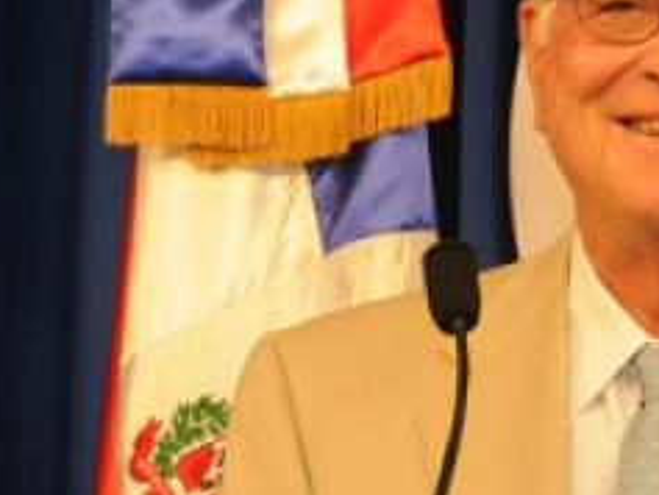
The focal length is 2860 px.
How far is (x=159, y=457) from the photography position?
3.23m

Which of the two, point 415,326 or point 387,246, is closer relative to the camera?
point 415,326

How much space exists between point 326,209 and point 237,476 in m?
0.87

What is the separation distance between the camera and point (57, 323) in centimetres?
368

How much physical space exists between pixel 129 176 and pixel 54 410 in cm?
34

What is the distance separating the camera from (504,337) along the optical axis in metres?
2.40

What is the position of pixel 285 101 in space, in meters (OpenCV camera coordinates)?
(-0.05, -0.16, 3.20)

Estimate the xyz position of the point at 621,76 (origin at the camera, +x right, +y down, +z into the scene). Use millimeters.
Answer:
(242, -142, 2386)

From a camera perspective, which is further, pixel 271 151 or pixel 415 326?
pixel 271 151

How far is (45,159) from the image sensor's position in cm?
370

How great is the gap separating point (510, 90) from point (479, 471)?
1.17 meters

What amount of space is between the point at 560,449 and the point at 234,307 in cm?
98

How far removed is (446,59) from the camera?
320 cm

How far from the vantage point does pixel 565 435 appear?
2.31 metres

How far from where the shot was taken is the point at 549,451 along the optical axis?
2.30 m

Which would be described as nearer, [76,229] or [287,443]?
[287,443]

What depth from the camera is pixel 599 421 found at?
2.36m

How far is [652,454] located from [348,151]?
39.7 inches

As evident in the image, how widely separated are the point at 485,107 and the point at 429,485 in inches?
45.4

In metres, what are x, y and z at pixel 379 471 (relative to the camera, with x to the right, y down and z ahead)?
(0.04, 0.18, 2.31)

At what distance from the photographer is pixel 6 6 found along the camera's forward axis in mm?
3712
